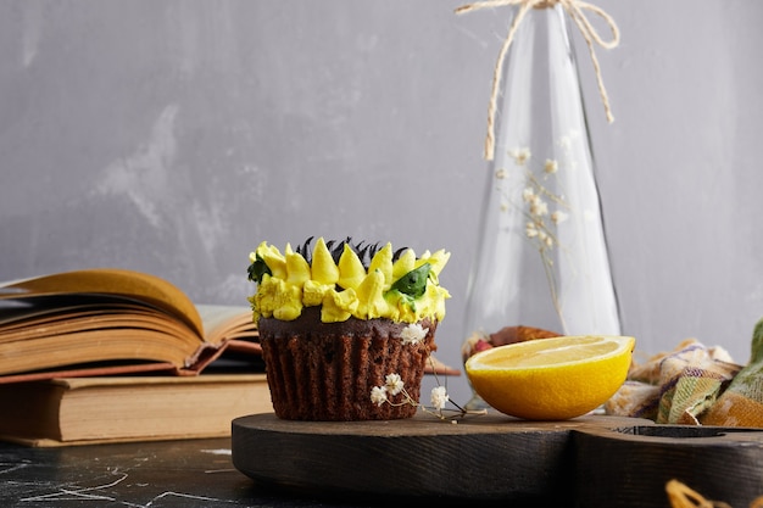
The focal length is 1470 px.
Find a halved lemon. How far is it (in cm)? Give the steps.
Position in the image: (551, 375)
Edges: (472, 385), (629, 366)
Span in the image = √((629 − 472)² + (385 − 366)²) = 158 px
True span ≈ 5.9 cm
Depth = focal length × true span ÷ span in the image = 1470 × 5.9 ÷ 158 = 54.9 cm
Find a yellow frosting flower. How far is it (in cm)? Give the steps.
Position in the image: (346, 284)
Edges: (249, 277), (449, 294)
Span in the image = √((449 − 249)² + (294 − 277)²) = 201 px
True span ≈ 7.6 cm
Depth = focal length × true span ÷ span in the image = 1470 × 7.6 ÷ 201 = 55.6 cm
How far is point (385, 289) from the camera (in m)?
0.558
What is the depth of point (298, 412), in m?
0.561
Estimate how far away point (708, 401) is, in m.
0.623
